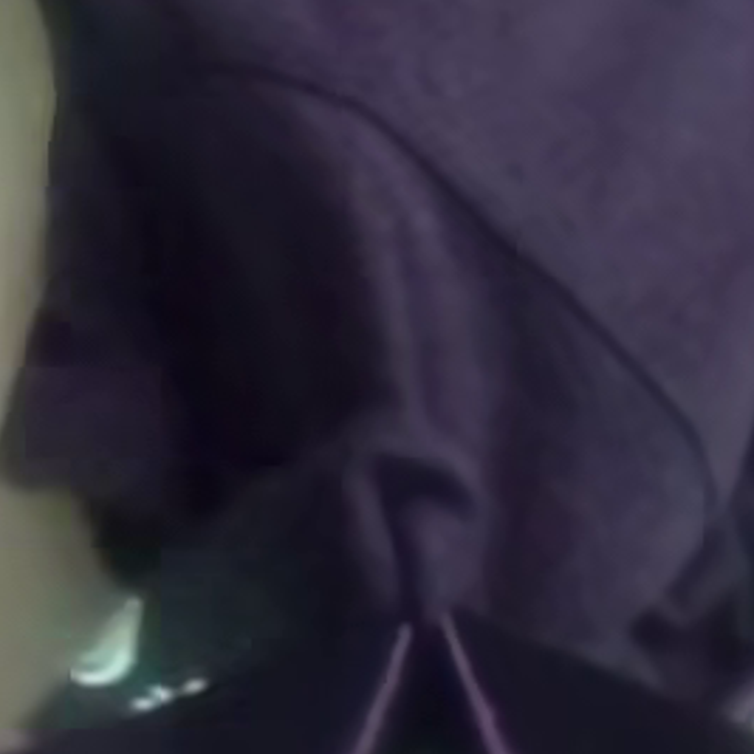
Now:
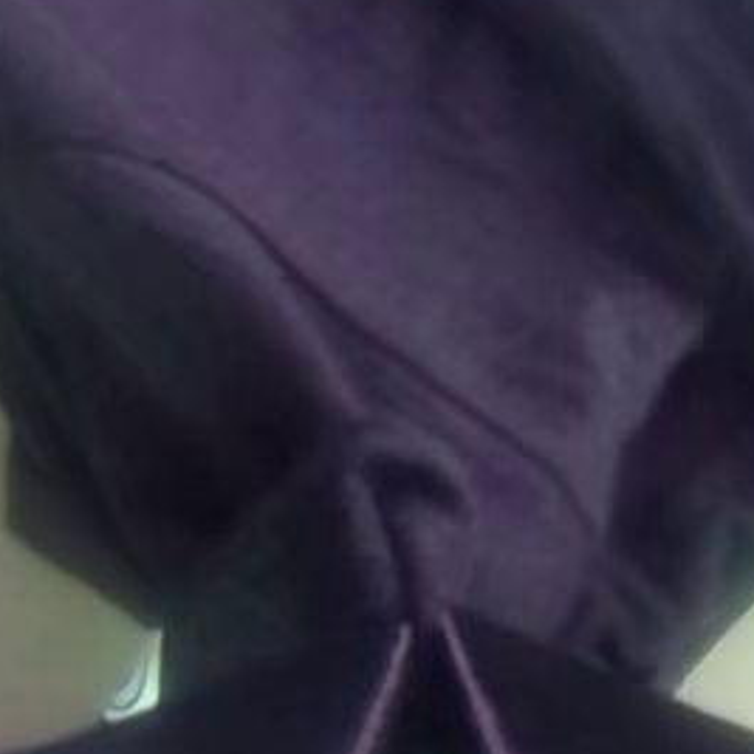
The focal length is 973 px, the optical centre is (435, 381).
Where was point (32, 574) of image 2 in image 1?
[29, 540]
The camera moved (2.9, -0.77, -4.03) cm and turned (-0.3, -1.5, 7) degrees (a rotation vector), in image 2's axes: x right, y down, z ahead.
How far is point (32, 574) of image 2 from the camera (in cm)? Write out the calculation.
Match in image 1: (29, 540)
Lens distortion: too large to triangulate
Depth by eye ~ 24.3 cm
